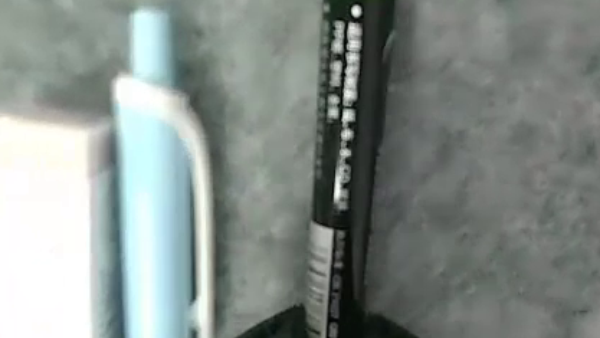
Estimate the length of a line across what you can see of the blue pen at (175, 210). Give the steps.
True span ~ 1.4 cm
Endpoints: (119, 214), (211, 209)
Span in pixels = sqrt((211 - 119)**2 + (214 - 209)**2) = 92 px
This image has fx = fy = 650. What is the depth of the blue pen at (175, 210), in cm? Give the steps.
Depth = focal length * true span / span in pixels = 650 * 1.4 / 92 = 9.9 cm
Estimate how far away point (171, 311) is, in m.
0.109
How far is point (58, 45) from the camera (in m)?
0.102
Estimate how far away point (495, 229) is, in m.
0.113
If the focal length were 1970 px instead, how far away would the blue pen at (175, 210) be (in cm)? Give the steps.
Depth = focal length * true span / span in pixels = 1970 * 1.4 / 92 = 30.0 cm
